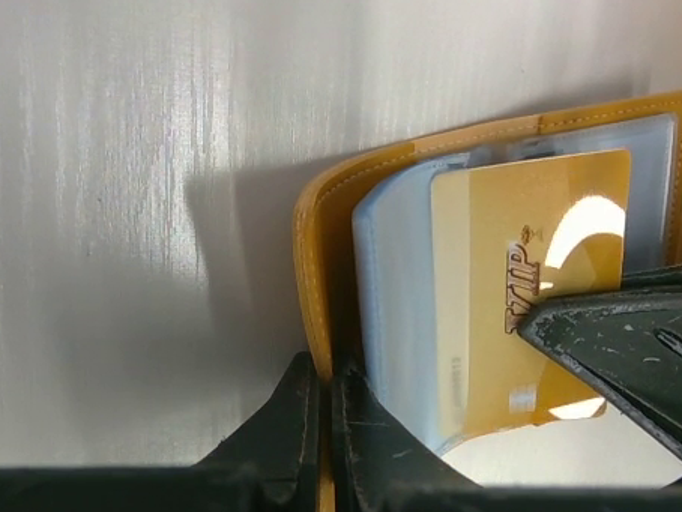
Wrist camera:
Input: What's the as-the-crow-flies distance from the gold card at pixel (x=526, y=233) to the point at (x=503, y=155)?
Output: About 0.02m.
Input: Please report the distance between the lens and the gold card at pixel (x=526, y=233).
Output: About 0.16m.
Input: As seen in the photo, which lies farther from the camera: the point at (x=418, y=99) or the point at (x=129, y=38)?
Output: The point at (x=418, y=99).
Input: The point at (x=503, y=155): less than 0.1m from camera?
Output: No.
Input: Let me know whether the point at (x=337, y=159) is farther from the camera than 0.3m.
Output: No.
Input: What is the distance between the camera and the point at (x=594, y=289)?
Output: About 0.17m.
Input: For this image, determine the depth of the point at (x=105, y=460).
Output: About 0.12m.
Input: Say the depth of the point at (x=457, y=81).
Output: About 0.16m.
